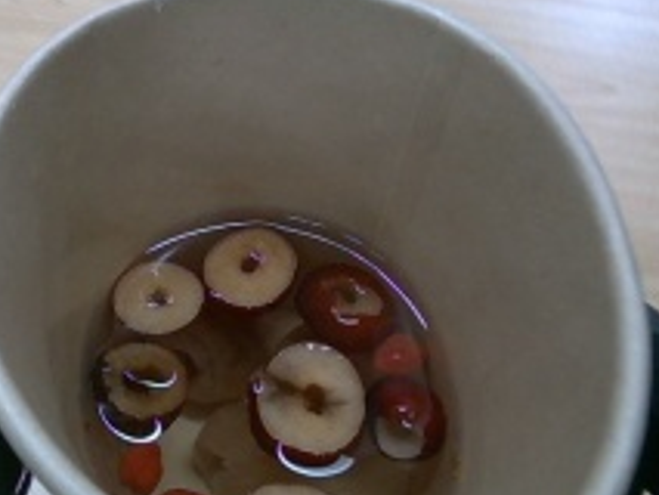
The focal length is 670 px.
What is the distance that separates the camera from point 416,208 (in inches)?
4.59

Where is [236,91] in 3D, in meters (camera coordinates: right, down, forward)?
(-0.015, -0.026, 0.109)

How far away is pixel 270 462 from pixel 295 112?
0.06 metres

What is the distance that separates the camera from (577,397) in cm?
7.9

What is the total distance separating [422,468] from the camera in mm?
106

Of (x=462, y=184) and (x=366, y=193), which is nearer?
(x=462, y=184)

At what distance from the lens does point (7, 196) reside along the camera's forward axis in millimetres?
74

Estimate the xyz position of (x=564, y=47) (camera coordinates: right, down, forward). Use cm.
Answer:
(7.8, -6.8, 24.3)

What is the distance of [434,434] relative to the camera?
0.11 metres

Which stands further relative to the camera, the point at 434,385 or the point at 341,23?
the point at 434,385

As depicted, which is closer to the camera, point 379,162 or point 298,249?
point 379,162

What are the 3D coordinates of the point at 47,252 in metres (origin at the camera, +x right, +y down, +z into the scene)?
(-0.039, 0.001, 0.088)

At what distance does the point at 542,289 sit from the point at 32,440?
0.206ft

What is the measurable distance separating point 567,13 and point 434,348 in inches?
7.19

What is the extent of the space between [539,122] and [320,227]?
0.199 feet

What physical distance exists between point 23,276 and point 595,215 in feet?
0.22

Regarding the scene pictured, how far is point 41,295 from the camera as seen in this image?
8.7 cm

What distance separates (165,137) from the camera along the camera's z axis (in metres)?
0.11

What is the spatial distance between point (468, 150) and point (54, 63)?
2.27 inches

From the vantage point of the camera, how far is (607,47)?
0.25 metres

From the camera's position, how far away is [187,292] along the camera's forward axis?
120 mm

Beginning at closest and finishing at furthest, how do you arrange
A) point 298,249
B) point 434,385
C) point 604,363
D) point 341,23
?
1. point 604,363
2. point 341,23
3. point 434,385
4. point 298,249

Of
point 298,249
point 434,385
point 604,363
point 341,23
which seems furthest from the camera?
point 298,249
